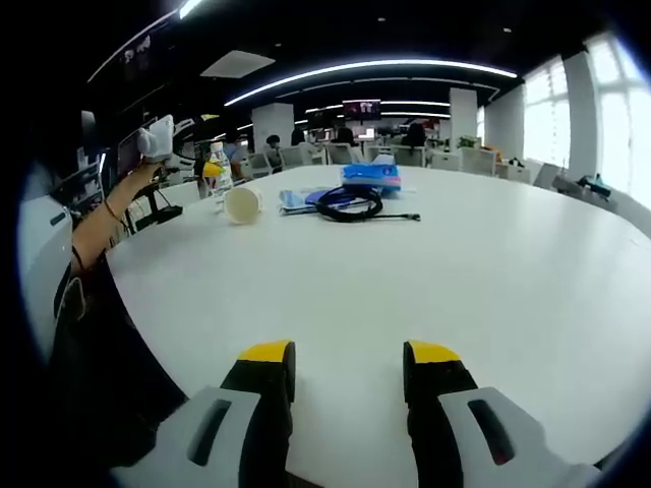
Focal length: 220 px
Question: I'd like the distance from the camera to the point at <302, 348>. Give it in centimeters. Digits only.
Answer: 14.6

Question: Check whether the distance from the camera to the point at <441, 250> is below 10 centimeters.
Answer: No.

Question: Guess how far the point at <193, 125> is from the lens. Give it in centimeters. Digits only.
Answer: 32.8

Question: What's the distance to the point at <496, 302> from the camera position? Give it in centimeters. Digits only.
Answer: 16.6

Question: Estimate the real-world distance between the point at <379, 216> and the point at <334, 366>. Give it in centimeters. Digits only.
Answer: 27.8

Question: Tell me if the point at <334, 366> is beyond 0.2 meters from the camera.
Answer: No.

